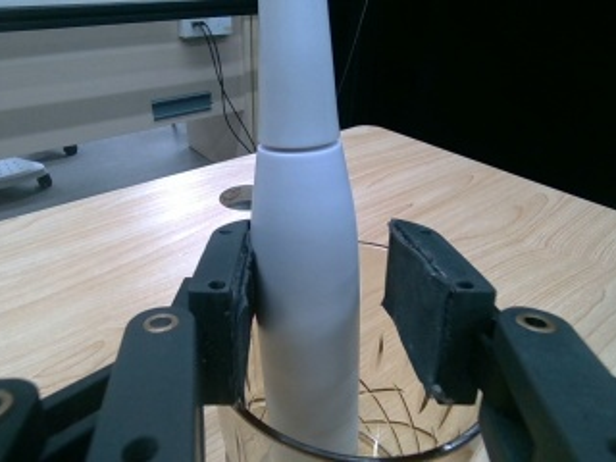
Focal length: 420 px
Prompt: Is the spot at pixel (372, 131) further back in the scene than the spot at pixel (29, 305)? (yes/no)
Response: yes

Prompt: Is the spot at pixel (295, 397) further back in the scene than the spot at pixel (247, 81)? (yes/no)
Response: no

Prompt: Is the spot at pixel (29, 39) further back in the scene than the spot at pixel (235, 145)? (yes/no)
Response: no

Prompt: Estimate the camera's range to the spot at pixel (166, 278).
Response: The spot at pixel (166, 278) appears at a camera distance of 27.7 cm.

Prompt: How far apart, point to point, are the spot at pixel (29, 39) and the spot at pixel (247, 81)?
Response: The segment joining the spot at pixel (29, 39) and the spot at pixel (247, 81) has a length of 64.8 cm.

